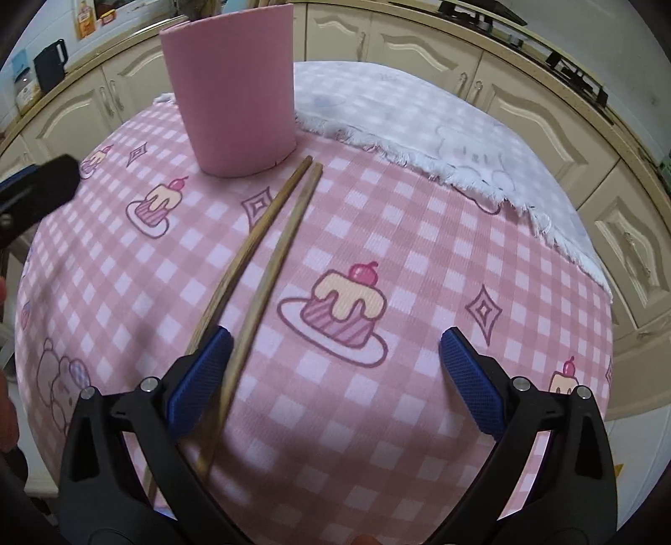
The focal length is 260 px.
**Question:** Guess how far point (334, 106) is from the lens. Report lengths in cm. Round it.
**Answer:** The camera is separated from point (334, 106) by 22 centimetres.

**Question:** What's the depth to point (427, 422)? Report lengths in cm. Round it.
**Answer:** Point (427, 422) lies at roughly 10 centimetres from the camera.

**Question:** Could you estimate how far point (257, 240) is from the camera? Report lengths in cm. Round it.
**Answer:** Point (257, 240) lies at roughly 14 centimetres from the camera.

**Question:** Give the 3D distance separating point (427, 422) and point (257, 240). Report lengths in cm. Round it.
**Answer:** The Euclidean distance from point (427, 422) to point (257, 240) measures 13 centimetres.

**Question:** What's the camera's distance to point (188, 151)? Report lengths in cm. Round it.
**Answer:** The picture puts point (188, 151) at a depth of 18 centimetres.

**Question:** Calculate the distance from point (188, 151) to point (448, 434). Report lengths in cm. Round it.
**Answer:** The segment joining point (188, 151) and point (448, 434) has a length of 26 centimetres.

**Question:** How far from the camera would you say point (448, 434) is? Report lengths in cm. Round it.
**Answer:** Point (448, 434) has a depth from the camera of 9 centimetres.

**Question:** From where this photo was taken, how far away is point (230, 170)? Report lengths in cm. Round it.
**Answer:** The camera is separated from point (230, 170) by 16 centimetres.

